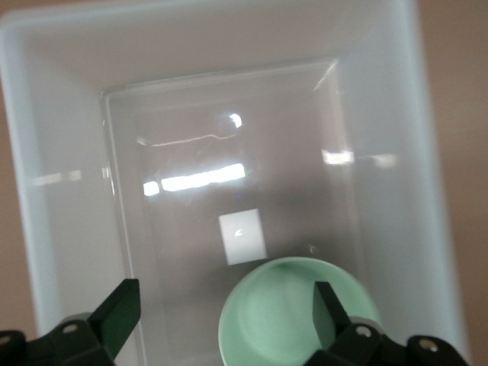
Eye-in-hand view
up/down move to align with the mint-green bowl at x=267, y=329 (tool frame):
0.078 metres down.
the mint-green bowl depth along approach from the fingertips:
0.099 metres.
the mint-green bowl left-right relation to gripper:
Right.
